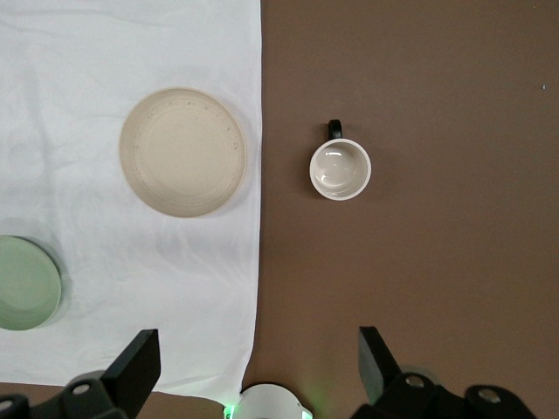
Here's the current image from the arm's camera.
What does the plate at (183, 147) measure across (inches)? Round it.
9
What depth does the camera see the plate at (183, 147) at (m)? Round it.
0.60
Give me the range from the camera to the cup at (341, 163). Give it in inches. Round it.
23
